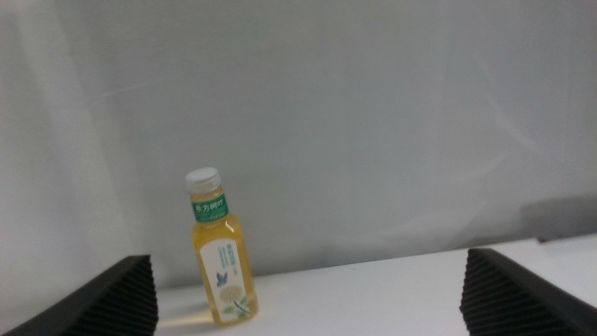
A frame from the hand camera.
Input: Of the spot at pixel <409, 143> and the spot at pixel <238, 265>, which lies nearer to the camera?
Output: The spot at pixel <238, 265>.
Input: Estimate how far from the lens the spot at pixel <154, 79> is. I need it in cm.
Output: 56.0 centimetres.
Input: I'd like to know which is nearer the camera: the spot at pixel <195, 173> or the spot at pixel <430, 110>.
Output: The spot at pixel <195, 173>.
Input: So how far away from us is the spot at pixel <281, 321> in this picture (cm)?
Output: 55.4 centimetres.
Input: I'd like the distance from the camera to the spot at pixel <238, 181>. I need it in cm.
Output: 62.1 centimetres.
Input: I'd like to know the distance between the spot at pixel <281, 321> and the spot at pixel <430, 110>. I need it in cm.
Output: 35.3 centimetres.
